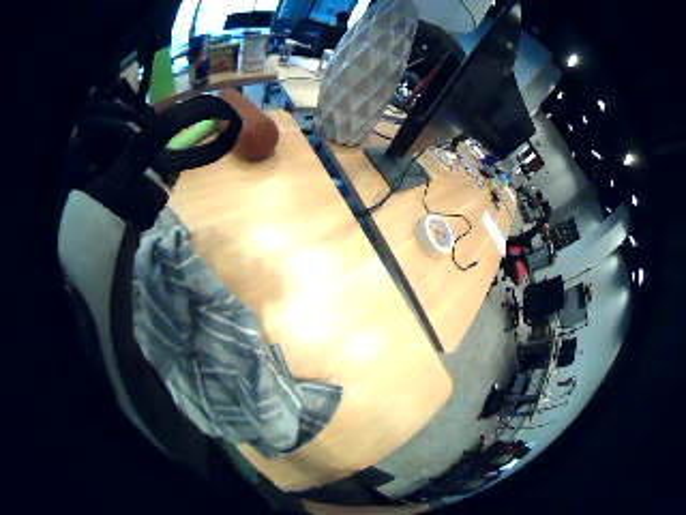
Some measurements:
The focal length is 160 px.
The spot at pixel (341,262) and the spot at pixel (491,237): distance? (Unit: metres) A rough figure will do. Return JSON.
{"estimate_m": 0.67}
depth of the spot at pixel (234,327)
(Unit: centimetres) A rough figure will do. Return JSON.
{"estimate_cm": 15}
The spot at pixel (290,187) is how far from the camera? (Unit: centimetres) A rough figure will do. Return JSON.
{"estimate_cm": 27}
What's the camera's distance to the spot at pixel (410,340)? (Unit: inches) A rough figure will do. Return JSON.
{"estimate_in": 9}
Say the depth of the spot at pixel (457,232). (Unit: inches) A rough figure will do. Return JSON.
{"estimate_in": 18}
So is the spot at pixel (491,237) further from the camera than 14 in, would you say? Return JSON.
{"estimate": true}
